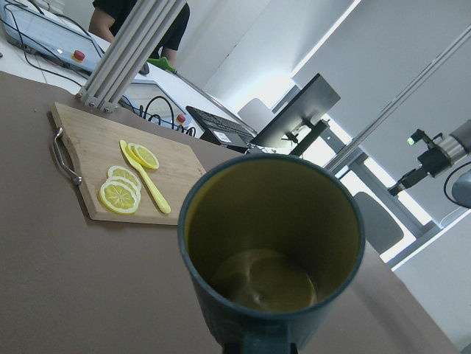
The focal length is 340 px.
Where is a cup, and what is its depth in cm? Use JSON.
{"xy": [272, 235], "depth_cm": 20.5}
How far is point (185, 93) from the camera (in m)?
1.537
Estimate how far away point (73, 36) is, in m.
1.055
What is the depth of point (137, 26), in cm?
59.6
